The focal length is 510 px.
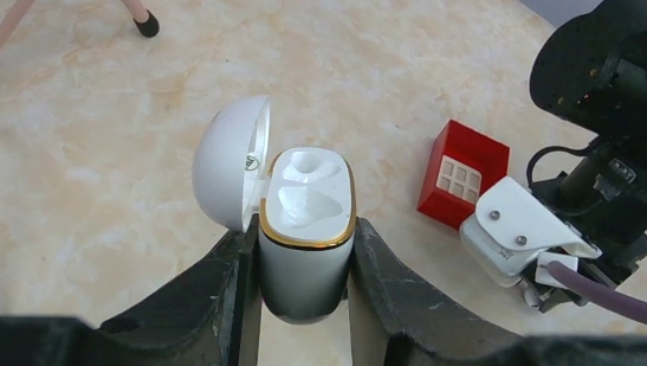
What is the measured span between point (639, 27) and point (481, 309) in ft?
0.804

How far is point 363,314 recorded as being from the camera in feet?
0.319

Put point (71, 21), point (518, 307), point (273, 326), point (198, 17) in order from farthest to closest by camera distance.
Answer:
point (198, 17) > point (71, 21) > point (518, 307) > point (273, 326)

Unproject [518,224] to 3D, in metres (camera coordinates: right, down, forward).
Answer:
(0.109, 0.023, 0.292)

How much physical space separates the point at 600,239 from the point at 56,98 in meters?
0.417

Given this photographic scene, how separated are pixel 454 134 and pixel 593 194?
0.593 ft

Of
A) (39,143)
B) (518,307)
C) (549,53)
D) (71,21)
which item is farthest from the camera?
(71,21)

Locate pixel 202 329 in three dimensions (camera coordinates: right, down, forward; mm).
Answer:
(-17, 20, 70)

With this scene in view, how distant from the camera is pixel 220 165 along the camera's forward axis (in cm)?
11.4

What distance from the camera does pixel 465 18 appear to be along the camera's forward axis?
26.50 inches

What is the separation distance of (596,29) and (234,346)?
0.874ft

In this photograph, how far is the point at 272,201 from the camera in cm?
11.8

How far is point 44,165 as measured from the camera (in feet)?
1.225

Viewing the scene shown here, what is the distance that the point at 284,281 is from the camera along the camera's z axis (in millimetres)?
115

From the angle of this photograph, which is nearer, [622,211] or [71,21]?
[622,211]

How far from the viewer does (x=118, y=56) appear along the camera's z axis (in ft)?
1.500

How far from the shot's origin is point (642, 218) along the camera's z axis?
1.051ft

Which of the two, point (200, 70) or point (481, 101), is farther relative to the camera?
point (481, 101)

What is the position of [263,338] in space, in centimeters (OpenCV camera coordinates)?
(-4.2, 10.6, 35.2)

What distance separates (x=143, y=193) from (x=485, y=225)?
0.248 metres

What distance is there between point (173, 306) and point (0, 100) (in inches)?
15.70

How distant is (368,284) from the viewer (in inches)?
3.78

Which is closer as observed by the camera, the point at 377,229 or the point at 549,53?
the point at 549,53
